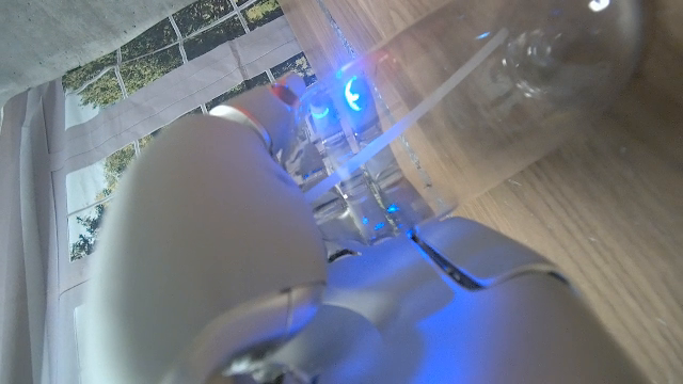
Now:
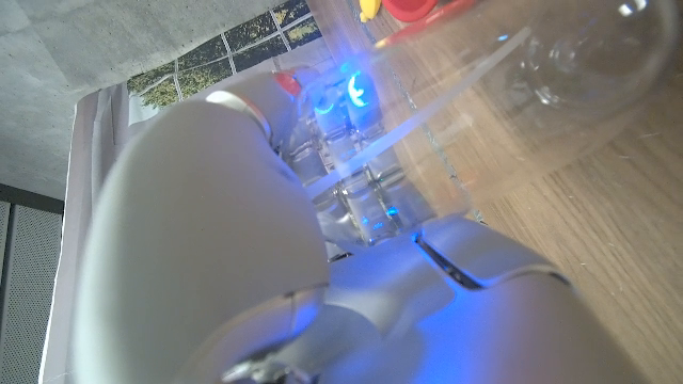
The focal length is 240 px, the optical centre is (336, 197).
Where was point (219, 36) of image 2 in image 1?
[166, 19]
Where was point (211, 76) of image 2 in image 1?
[159, 66]
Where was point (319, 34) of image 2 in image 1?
[281, 12]
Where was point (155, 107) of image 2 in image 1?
[95, 106]
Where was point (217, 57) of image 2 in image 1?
[165, 44]
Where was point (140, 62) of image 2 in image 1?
[75, 53]
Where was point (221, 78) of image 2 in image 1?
[170, 68]
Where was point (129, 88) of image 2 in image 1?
[65, 84]
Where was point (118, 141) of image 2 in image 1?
[54, 148]
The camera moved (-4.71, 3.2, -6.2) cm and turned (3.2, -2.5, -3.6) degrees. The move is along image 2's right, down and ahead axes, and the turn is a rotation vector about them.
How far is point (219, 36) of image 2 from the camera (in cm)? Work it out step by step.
Same point in image 1: (166, 19)
Lens distortion: small, but non-square pixels can throw off triangulation
Depth by eye ≈ 92.2 cm
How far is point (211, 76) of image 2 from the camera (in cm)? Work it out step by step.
Same point in image 1: (159, 66)
Lens distortion: small, but non-square pixels can throw off triangulation
Depth by eye ≈ 83.5 cm
